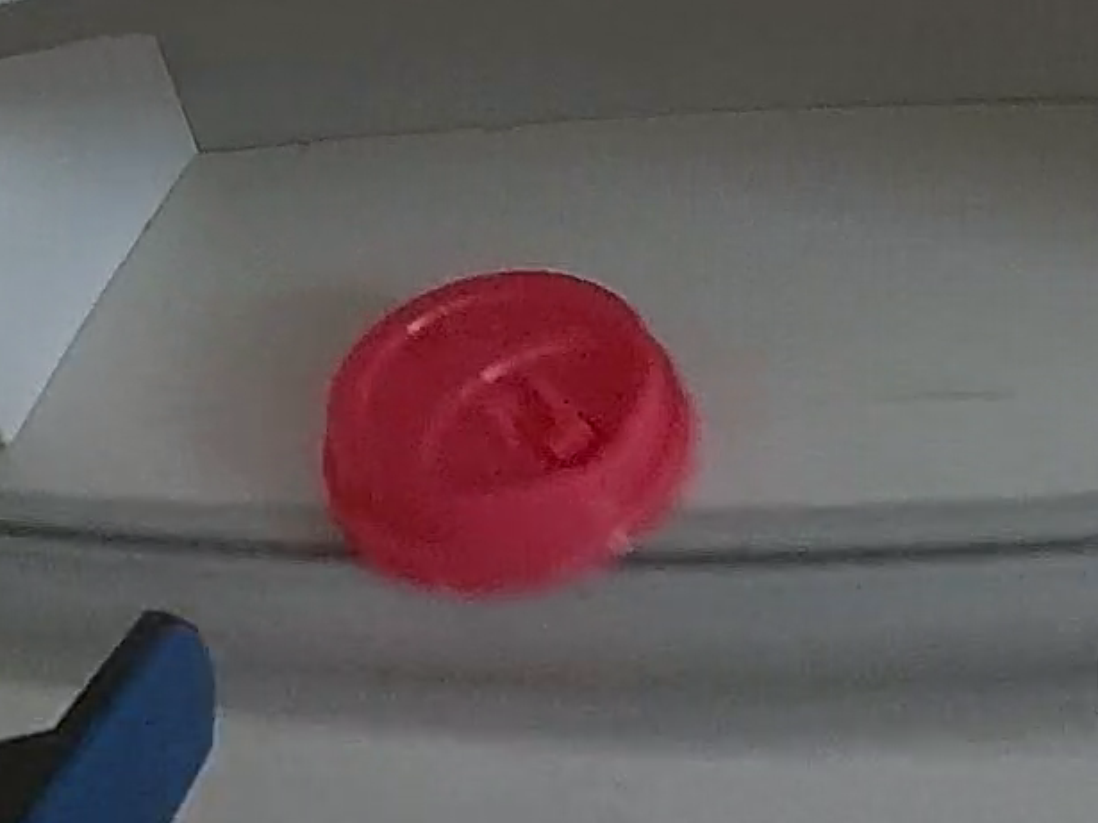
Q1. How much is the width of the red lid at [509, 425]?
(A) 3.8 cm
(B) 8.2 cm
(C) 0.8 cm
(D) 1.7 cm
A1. B

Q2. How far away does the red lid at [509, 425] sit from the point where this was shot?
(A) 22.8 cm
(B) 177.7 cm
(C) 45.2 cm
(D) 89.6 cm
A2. A

